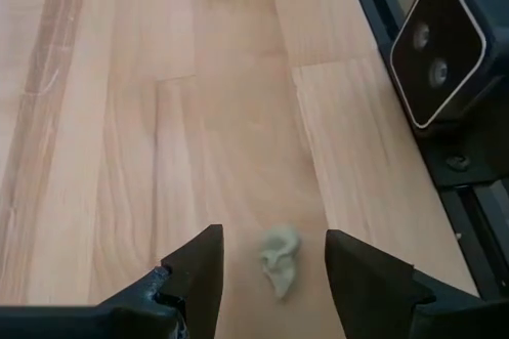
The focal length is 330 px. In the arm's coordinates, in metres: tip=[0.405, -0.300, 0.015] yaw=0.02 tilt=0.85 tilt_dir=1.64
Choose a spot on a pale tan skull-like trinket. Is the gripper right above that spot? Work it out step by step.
Pale tan skull-like trinket: pixel (281, 259)
Where the gripper would land: (271, 257)
Offset right in the image ≈ 0.004 m
Offset up in the image ≈ -0.001 m
Image right, in the arm's axes = (cos(yaw), sin(yaw)) = (cos(0.02), sin(0.02)) = (1.000, 0.020)
Image up, in the arm's axes = (-sin(yaw), cos(yaw)) = (-0.020, 1.000)
Move = offset right × image right + offset up × image up = 0.004 × (1.000, 0.020) + (-0.001) × (-0.020, 1.000) = (0.004, -0.001) m
Goal = tip + move = (0.405, -0.300) + (0.004, -0.001) = (0.409, -0.301) m
Distance to move = √(0.004² + (-0.001)²) = 0.004 m
Lined up (within 0.02 m)? 0.004 < 0.02, so yes
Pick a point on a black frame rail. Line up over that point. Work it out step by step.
Black frame rail: pixel (495, 205)
Where the gripper would land: (271, 257)
Offset right in the image ≈ 0.082 m
Offset up in the image ≈ 0.016 m
Image right, in the arm's axes = (cos(yaw), sin(yaw)) = (cos(0.02), sin(0.02)) = (1.000, 0.020)
Image up, in the arm's axes = (-sin(yaw), cos(yaw)) = (-0.020, 1.000)
Move = offset right × image right + offset up × image up = 0.082 × (1.000, 0.020) + 0.016 × (-0.020, 1.000) = (0.082, 0.018) m
Goal = tip + move = (0.405, -0.300) + (0.082, 0.018) = (0.487, -0.282) m
Distance to move = √(0.082² + 0.018²) = 0.084 m
Already lined up (within 0.02 m)? 0.084 ≥ 0.02, so no
